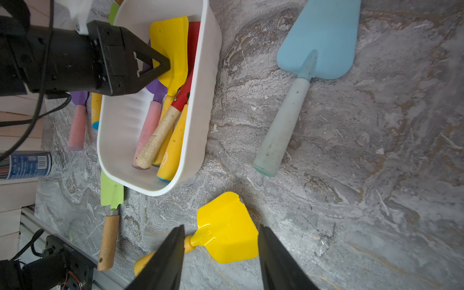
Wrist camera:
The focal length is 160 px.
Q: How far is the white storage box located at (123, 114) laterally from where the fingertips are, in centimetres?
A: Left 16.0 cm
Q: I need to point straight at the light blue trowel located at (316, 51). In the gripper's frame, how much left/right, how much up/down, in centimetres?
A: Right 10.2 cm, up 9.2 cm
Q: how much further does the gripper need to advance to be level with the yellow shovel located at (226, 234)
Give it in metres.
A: About 0.077 m
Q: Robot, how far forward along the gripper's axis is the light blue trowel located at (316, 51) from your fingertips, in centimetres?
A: About 14.0 cm
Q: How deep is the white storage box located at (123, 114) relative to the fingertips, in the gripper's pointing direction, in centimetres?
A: About 18.6 cm
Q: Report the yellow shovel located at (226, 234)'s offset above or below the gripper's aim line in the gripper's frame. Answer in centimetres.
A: Down 10.5 cm
